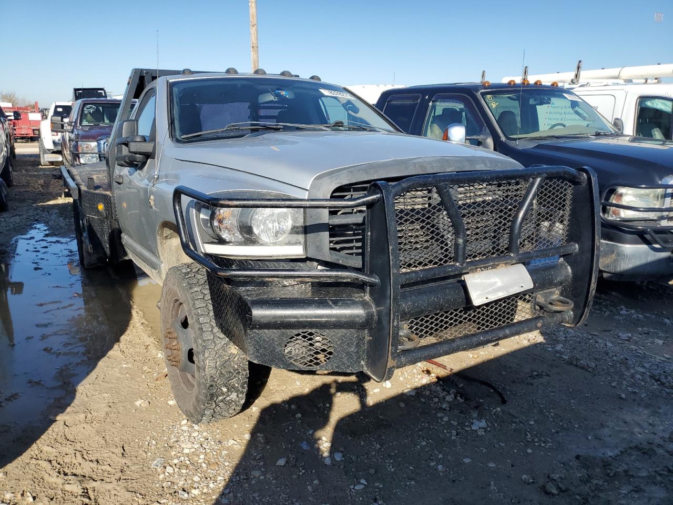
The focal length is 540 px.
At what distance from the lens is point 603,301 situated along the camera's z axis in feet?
16.4

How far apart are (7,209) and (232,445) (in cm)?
865

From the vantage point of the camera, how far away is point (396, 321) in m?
2.20

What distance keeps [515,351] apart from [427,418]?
1.21m

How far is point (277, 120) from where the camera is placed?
3.77 m

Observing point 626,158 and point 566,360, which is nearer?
point 566,360

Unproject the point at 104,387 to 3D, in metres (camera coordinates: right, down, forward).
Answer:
(-1.50, 0.88, 3.46)

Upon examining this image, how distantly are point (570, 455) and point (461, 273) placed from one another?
1181 millimetres

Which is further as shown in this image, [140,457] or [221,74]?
[221,74]

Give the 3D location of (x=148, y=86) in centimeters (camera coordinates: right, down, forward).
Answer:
(-147, -129, 417)

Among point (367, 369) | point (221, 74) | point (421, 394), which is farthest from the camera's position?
point (221, 74)

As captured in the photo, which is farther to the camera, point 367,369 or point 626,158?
point 626,158

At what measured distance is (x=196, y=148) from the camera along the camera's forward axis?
3.24 meters

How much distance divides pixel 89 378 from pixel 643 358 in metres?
3.84

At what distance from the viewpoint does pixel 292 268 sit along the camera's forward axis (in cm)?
243

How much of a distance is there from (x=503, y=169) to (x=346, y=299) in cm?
120

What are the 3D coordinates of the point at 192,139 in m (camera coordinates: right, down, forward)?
(-0.93, -0.72, 3.44)

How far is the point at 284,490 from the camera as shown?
2.51 meters

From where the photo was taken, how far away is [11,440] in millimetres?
2875

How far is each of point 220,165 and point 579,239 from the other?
6.38 feet

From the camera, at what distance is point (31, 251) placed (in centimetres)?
686

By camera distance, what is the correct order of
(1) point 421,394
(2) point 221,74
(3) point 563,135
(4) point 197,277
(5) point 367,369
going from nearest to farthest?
(5) point 367,369 < (4) point 197,277 < (1) point 421,394 < (2) point 221,74 < (3) point 563,135

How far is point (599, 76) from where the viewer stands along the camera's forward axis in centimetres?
1230
